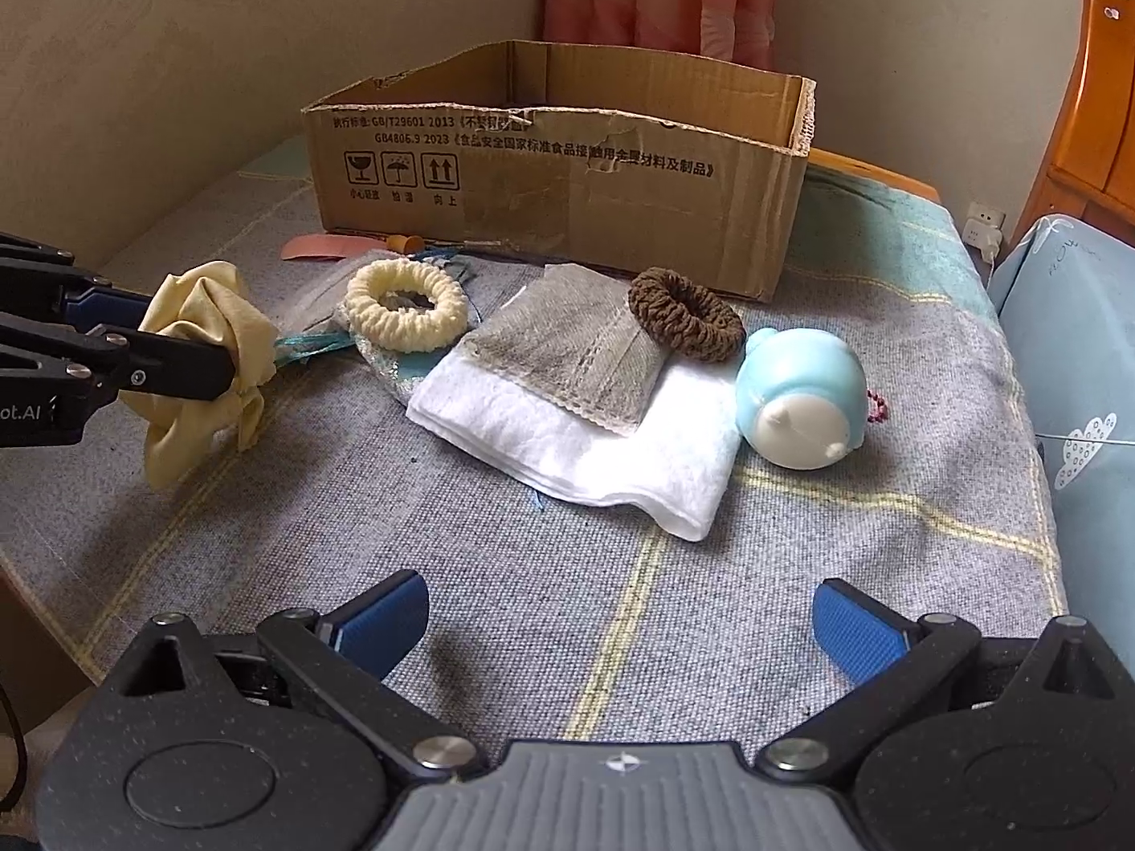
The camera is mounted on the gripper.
The real width of the cloth at (x=569, y=340) is roughly 2.4 inches.
Along the camera's viewing axis, the cream scrunchie at (x=408, y=330) is 7.6 inches out.
Of the two, the brown scrunchie at (x=675, y=311) and the grey patterned cover at (x=577, y=624), the one nearest the camera is the grey patterned cover.
